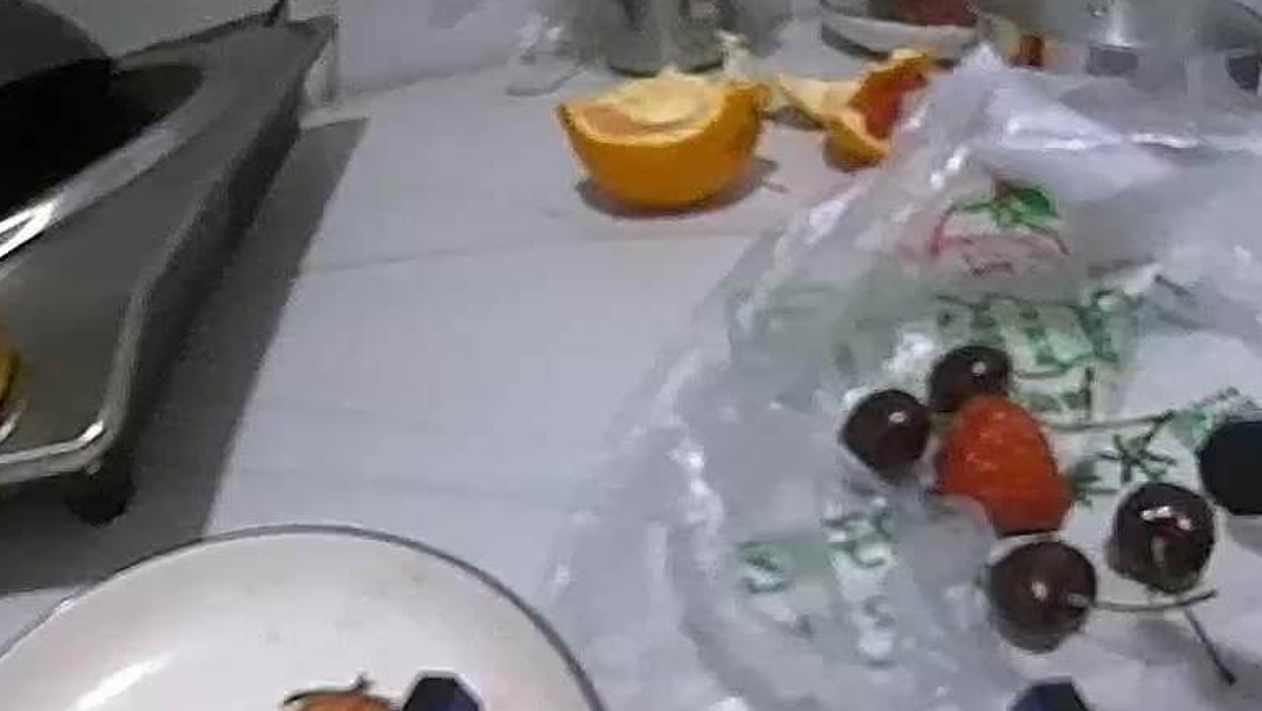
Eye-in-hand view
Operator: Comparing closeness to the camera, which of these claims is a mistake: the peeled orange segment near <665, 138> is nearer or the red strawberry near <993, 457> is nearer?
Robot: The peeled orange segment is nearer
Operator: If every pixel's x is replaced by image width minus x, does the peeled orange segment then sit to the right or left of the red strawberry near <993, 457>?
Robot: Right
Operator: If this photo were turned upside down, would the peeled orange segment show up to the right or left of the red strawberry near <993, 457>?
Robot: Right
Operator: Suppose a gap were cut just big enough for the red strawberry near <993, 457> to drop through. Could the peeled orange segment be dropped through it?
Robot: No
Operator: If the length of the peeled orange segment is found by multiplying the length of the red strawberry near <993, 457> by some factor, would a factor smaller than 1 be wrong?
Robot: Yes
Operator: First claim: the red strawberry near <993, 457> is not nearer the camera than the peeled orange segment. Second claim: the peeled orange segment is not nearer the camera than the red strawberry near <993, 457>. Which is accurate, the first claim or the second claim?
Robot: The second claim
